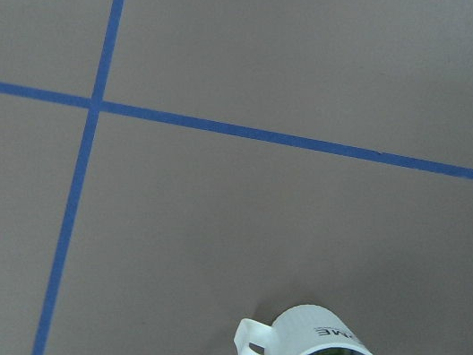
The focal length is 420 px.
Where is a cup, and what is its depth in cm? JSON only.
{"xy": [305, 330], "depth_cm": 31.5}
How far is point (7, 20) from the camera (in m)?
0.38
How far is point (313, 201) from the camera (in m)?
0.38
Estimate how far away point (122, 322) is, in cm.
36.5
